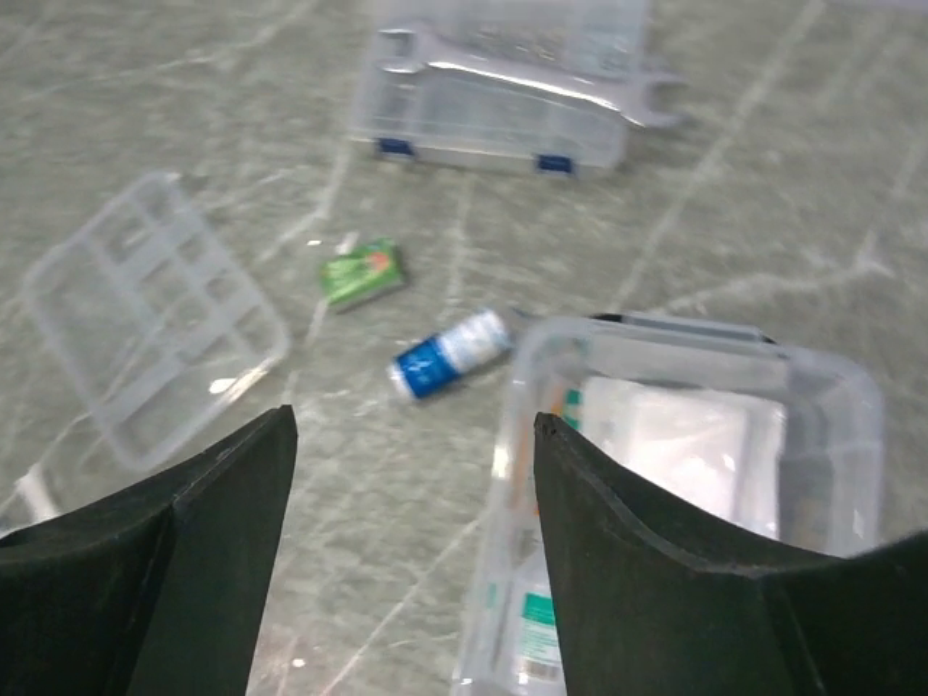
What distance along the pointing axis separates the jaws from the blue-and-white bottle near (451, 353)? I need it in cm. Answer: 18.3 cm from the fingertips.
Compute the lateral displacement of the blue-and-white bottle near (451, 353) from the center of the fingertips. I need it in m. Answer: My estimate is 0.016 m right.
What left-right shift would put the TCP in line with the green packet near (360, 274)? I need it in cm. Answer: About 5.0 cm left.
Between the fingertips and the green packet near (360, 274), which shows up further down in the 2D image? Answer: In the 2D image, the fingertips appear further down.
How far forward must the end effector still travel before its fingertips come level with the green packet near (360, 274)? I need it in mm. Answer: Approximately 253 mm.
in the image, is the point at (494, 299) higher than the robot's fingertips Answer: Yes.
